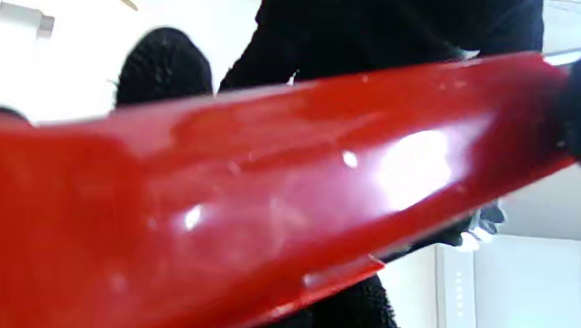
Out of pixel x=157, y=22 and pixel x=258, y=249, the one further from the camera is pixel x=157, y=22.
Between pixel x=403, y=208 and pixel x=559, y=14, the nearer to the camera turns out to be pixel x=403, y=208.
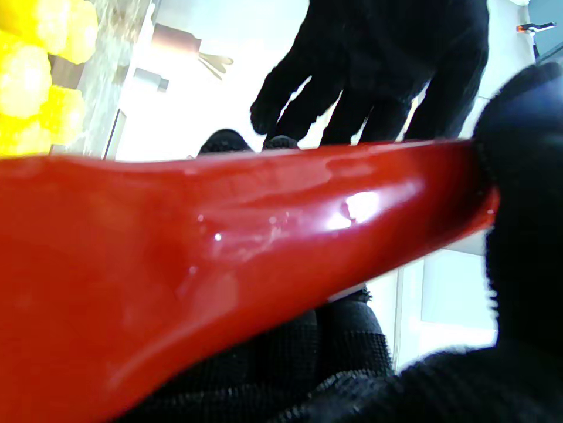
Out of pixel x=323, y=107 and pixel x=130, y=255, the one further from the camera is pixel x=323, y=107.
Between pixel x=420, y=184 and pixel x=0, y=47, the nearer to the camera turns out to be pixel x=420, y=184.
